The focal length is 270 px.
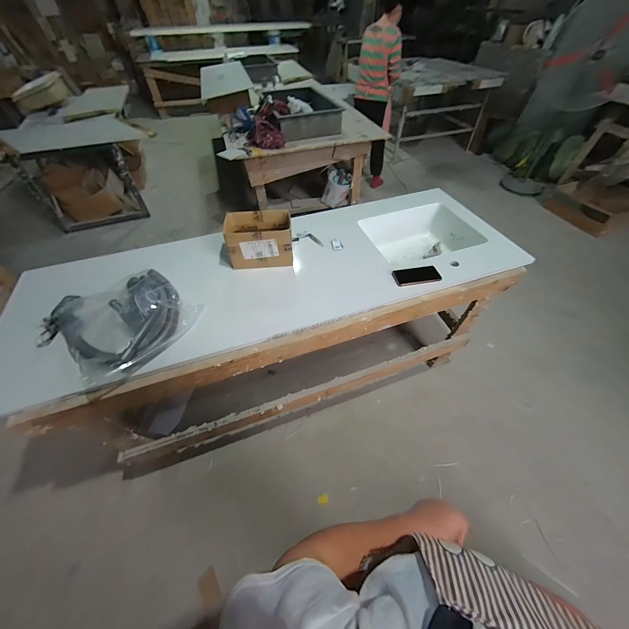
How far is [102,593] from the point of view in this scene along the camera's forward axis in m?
1.098

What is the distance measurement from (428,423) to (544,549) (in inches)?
23.89

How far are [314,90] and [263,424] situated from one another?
2546mm

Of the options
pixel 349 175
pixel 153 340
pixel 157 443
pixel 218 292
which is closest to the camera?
pixel 153 340

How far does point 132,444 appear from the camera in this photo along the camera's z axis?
103.4 cm

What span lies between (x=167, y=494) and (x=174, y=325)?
957mm

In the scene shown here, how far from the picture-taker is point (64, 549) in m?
1.133

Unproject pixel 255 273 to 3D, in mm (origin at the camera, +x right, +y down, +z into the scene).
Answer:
(-224, -154, 1010)

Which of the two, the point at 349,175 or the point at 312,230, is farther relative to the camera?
the point at 349,175

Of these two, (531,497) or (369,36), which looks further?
(369,36)

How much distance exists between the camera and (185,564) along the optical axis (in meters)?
1.160

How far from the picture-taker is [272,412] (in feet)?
3.779

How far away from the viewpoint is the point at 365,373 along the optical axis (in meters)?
1.248

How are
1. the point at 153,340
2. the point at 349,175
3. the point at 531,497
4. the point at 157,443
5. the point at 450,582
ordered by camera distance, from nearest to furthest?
1. the point at 450,582
2. the point at 153,340
3. the point at 157,443
4. the point at 531,497
5. the point at 349,175

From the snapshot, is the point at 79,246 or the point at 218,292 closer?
the point at 218,292

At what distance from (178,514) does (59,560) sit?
1.497 feet

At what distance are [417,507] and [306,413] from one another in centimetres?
100.4

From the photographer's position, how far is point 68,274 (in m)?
0.959

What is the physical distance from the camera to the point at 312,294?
41.13 inches

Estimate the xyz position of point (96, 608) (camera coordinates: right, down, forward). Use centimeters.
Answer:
(-87.6, 117.9, 107.4)

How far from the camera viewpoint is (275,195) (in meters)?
2.519

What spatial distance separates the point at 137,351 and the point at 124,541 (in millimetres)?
1070

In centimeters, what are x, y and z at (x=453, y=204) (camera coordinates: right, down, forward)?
(65.9, -51.9, 126.7)
